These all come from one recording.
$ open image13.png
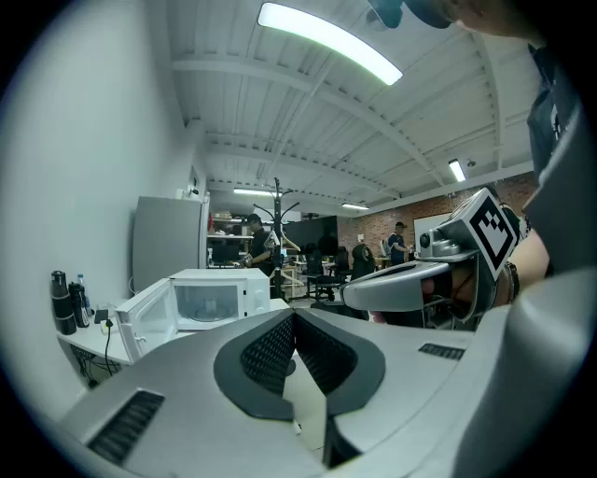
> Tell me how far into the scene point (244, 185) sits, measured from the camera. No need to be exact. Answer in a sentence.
From where the picture was taken, point (244, 185) is about 12 feet away.
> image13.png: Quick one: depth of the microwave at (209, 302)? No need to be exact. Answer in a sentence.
Measured from the camera, the microwave at (209, 302) is 2 feet away.
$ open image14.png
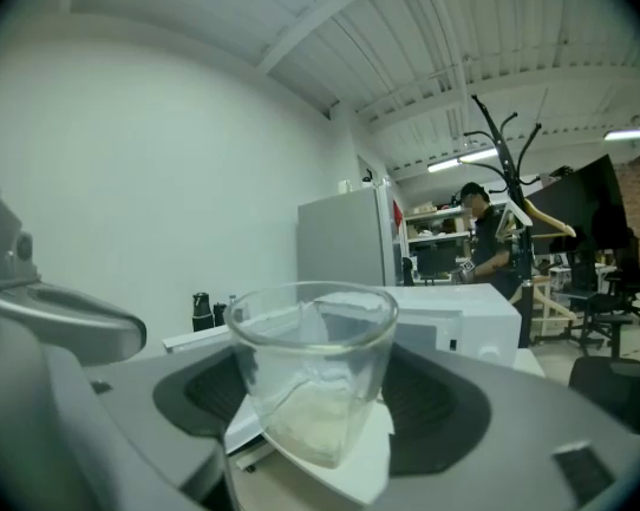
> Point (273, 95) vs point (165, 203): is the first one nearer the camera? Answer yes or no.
No
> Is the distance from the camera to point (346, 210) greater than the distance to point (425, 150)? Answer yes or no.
No
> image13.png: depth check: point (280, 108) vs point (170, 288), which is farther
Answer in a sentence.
Checking point (280, 108) against point (170, 288), the farther from the camera turns out to be point (280, 108).
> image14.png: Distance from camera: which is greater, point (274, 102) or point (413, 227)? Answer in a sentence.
Comparing how far point (274, 102) and point (413, 227) are from the camera, the farther is point (413, 227).
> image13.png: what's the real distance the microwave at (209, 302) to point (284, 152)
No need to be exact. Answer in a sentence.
From the microwave at (209, 302) to point (284, 152) it is 9 feet.
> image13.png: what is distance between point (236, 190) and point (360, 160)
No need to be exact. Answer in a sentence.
Point (360, 160) lies at a distance from point (236, 190) of about 9 feet.
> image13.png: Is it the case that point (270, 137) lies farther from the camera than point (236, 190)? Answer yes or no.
No
